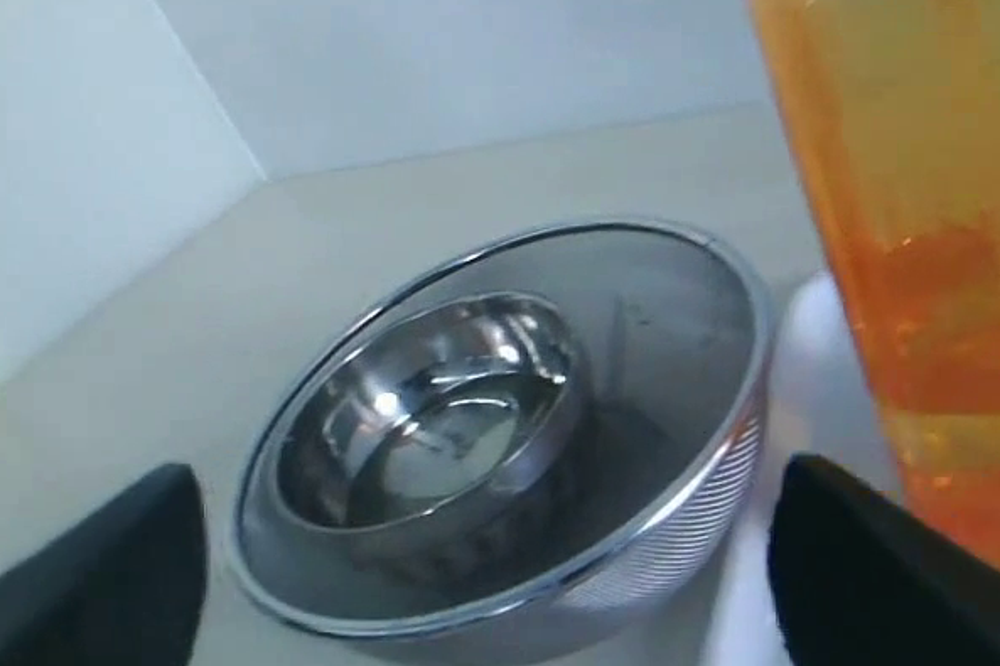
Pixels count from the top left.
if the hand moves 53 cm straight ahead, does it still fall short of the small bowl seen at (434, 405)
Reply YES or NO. NO.
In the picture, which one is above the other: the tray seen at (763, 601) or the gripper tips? The gripper tips.
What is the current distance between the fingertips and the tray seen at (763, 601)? 44 mm.
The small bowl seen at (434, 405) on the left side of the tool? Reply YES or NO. YES.
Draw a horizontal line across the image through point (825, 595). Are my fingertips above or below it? Above.
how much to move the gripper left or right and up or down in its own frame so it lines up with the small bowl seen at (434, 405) Left: 22 mm, down: 107 mm.
